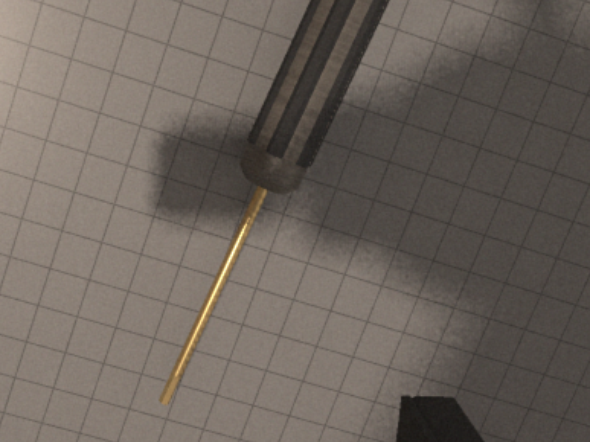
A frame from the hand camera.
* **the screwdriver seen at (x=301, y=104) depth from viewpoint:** 25.1 centimeters.
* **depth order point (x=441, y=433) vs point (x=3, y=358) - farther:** Point (x=3, y=358).
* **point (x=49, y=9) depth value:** 24.9 centimeters.
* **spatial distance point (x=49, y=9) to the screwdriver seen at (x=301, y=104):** 7.5 centimeters.
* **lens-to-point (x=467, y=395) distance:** 30.8 centimeters.
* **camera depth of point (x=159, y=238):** 27.3 centimeters.
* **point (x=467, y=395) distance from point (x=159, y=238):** 11.3 centimeters.
